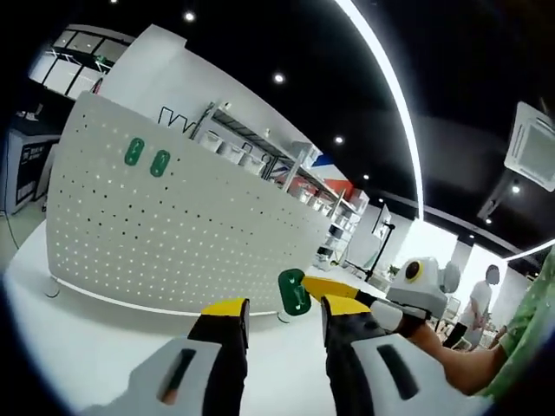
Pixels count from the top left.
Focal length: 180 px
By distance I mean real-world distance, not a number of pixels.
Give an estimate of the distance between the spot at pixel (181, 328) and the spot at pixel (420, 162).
3.183 m.
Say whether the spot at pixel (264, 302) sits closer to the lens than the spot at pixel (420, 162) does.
Yes.
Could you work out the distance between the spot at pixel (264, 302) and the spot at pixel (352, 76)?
2.615 m.
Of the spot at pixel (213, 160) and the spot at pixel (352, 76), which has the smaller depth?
The spot at pixel (213, 160).
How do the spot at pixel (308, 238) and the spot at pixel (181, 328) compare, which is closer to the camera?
The spot at pixel (181, 328).
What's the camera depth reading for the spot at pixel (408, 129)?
1.633 m.
